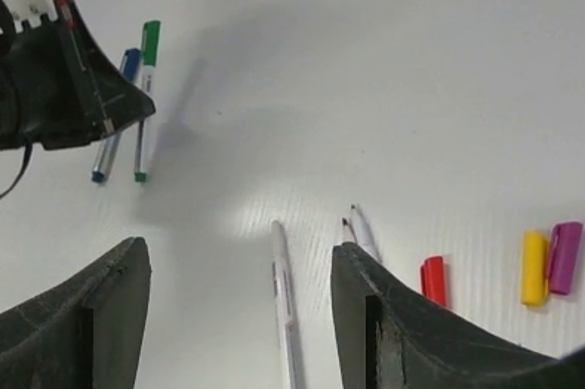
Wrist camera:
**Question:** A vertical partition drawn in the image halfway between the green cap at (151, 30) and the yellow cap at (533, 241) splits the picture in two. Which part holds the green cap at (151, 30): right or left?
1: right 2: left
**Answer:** 2

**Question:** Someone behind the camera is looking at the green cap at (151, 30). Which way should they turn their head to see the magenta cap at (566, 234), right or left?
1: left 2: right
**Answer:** 2

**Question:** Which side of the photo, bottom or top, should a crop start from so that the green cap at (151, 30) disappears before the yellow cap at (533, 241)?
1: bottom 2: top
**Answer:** 2

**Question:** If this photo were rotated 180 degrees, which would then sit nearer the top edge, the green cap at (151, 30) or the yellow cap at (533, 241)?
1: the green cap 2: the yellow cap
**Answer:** 2

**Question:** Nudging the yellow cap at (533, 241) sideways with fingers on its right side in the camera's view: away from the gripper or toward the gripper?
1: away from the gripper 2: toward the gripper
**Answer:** 2

